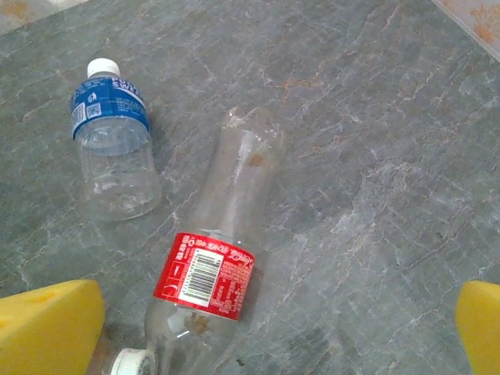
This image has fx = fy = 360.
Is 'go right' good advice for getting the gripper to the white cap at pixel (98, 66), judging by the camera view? No
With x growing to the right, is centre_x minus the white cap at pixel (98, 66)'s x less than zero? No
